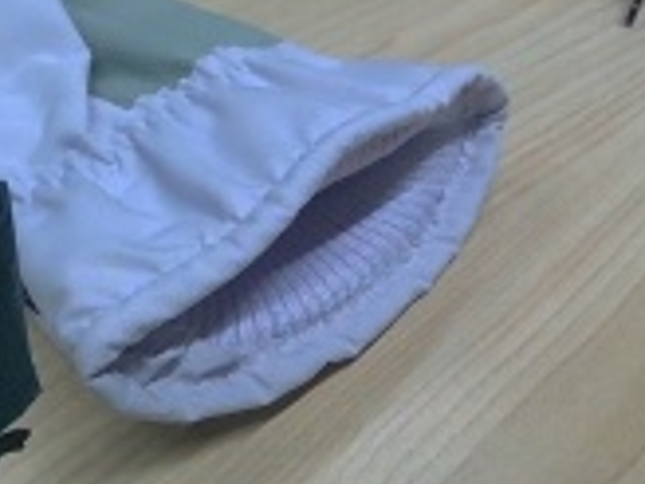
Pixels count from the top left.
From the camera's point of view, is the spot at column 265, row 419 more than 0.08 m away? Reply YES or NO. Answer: YES
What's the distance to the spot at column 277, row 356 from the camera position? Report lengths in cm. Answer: 16.5 cm
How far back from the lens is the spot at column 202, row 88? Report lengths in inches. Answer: 7.3 in
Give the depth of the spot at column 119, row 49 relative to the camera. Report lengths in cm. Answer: 23.6 cm
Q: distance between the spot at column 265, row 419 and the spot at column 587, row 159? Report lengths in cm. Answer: 11.7 cm
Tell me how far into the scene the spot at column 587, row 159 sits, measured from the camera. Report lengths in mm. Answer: 227 mm
